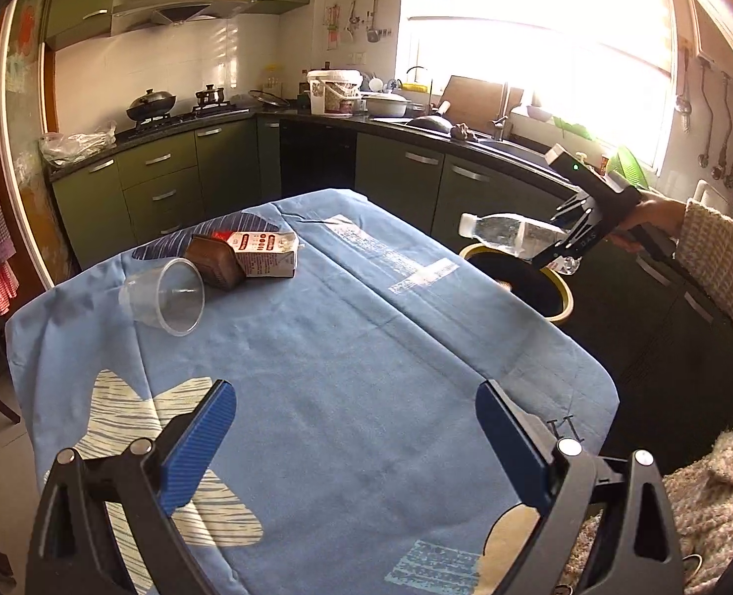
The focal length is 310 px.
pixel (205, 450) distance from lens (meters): 0.08
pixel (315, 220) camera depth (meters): 0.47
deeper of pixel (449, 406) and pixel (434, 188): pixel (434, 188)
